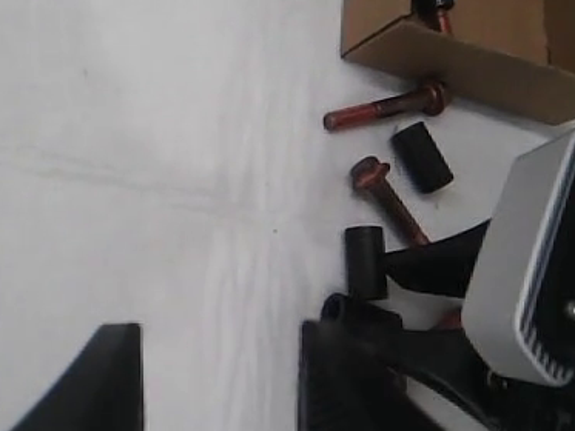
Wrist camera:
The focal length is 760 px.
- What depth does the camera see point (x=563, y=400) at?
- 9.5 inches.
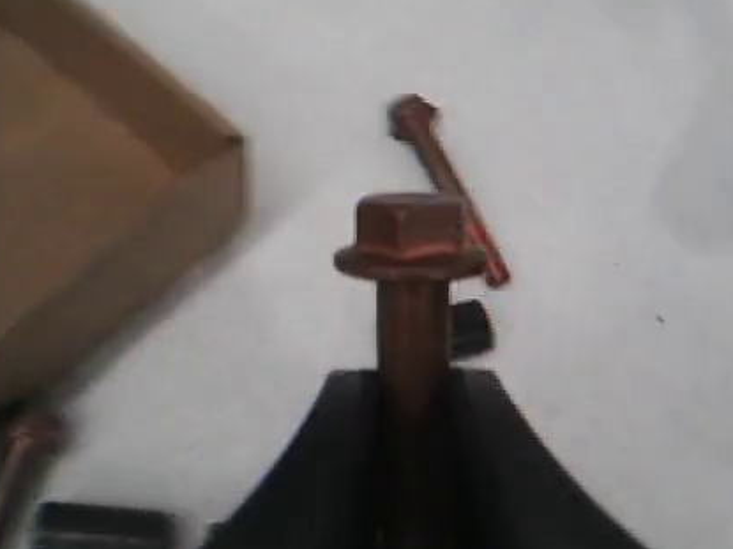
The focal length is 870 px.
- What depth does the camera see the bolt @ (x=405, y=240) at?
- 4.0 inches.
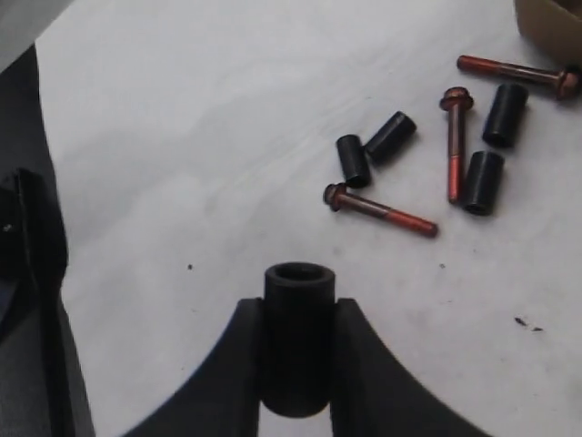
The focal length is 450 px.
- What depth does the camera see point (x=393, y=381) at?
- 3.0 inches.
